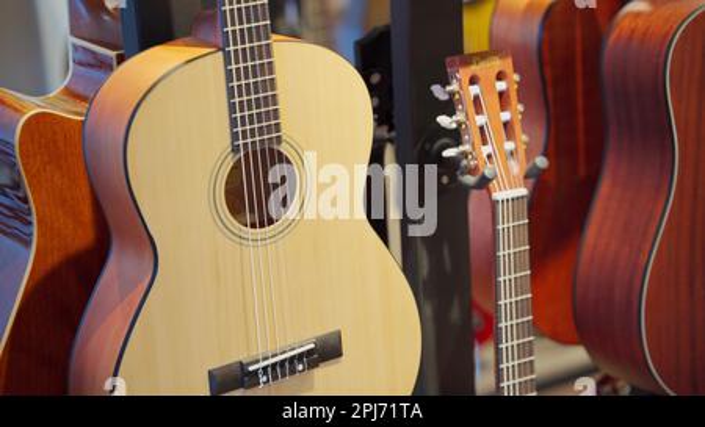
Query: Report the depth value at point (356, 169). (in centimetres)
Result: 204.2
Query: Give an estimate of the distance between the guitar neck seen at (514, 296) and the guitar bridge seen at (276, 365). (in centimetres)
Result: 31.3
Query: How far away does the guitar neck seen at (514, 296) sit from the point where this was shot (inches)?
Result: 81.3
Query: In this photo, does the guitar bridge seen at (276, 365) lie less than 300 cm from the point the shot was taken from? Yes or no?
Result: Yes
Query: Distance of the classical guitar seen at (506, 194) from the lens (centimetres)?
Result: 202.9
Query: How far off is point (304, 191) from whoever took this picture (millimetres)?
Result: 2012
